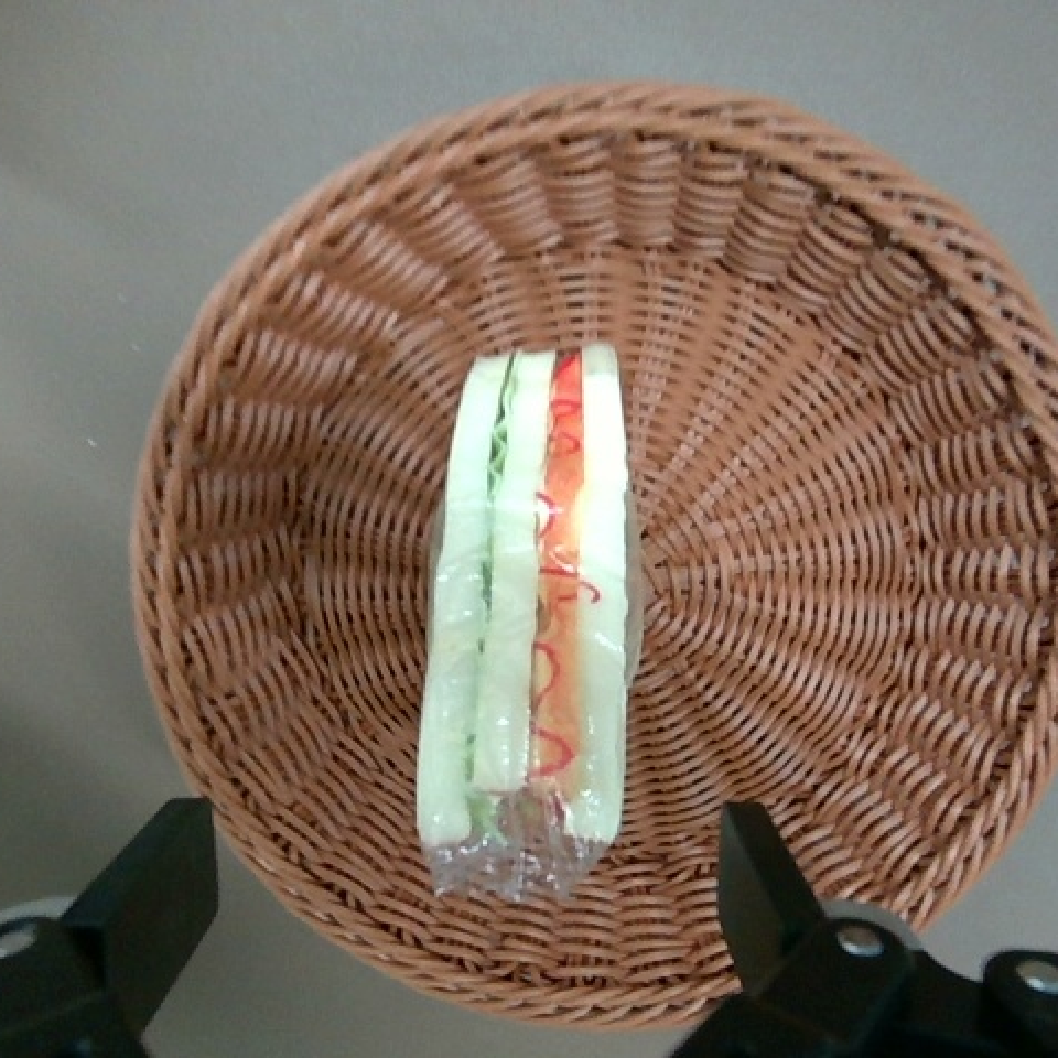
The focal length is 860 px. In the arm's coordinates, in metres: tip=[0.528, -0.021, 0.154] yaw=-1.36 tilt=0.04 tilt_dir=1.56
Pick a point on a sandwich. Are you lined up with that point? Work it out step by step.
Sandwich: pixel (527, 616)
Going straight down, the gripper lands at: (487, 751)
Offset right in the picture ≈ 0.009 m
Offset up in the picture ≈ 0.026 m
Picture right, in the arm's axes = (cos(yaw), sin(yaw)) = (cos(-1.36), sin(-1.36)) = (0.209, -0.978)
Picture up, in the arm's axes = (-sin(yaw), cos(yaw)) = (0.978, 0.209)
Move = offset right × picture right + offset up × picture up = 0.009 × (0.209, -0.978) + 0.026 × (0.978, 0.209) = (0.027, -0.003) m
Target = tip + move = (0.528, -0.021) + (0.027, -0.003) = (0.555, -0.024) m
Distance to move = √(0.027² + (-0.003)²) = 0.027 m
Lined up (within 0.02 m)? 0.027 ≥ 0.02, so no
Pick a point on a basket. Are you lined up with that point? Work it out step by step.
Basket: pixel (862, 552)
Going straight down, the gripper lands at: (487, 751)
Offset right in the picture ≈ 0.119 m
Offset up in the picture ≈ 0.027 m
Picture right, in the arm's axes = (cos(yaw), sin(yaw)) = (cos(-1.36), sin(-1.36)) = (0.209, -0.978)
Picture up, in the arm's axes = (-sin(yaw), cos(yaw)) = (0.978, 0.209)
Move = offset right × picture right + offset up × picture up = 0.119 × (0.209, -0.978) + 0.027 × (0.978, 0.209) = (0.051, -0.111) m
Target = tip + move = (0.528, -0.021) + (0.051, -0.111) = (0.579, -0.132) m
Distance to move = √(0.051² + (-0.111)²) = 0.122 m
Lined up (within 0.02 m)? 0.122 ≥ 0.02, so no
